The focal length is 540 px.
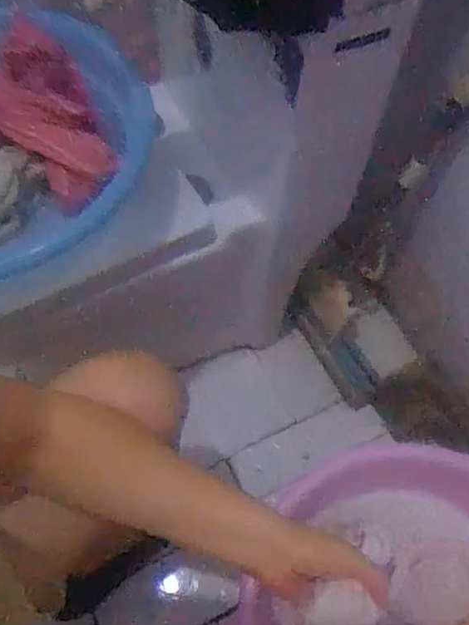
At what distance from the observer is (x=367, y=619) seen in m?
0.452

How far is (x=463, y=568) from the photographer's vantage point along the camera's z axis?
55.4 centimetres

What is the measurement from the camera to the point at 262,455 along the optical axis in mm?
1017

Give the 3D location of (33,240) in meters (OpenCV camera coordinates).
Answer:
(-0.238, -0.085, 0.652)

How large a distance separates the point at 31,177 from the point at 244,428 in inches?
25.26

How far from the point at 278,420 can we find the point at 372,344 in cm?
24.1

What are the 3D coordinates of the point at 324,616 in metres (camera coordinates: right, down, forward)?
(0.079, 0.267, 0.459)

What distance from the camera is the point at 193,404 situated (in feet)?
3.608

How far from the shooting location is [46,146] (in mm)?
638

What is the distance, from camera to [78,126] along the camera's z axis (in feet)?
2.112

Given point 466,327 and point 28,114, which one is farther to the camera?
point 466,327

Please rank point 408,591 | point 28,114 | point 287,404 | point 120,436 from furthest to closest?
point 287,404 → point 28,114 → point 408,591 → point 120,436

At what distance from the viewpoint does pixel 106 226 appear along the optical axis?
670 millimetres

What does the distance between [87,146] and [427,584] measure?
2.034 ft

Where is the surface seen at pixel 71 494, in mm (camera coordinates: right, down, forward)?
(-139, 156, 459)

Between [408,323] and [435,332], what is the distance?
0.051m

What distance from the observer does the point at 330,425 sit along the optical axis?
3.406 feet

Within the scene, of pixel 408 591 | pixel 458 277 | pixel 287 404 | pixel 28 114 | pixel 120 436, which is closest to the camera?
pixel 120 436

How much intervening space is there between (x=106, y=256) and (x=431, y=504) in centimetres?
49.4

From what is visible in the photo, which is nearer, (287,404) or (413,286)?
(413,286)

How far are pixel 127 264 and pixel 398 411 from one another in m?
0.611

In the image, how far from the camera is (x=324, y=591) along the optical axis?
0.459 meters

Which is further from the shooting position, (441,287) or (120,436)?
(441,287)
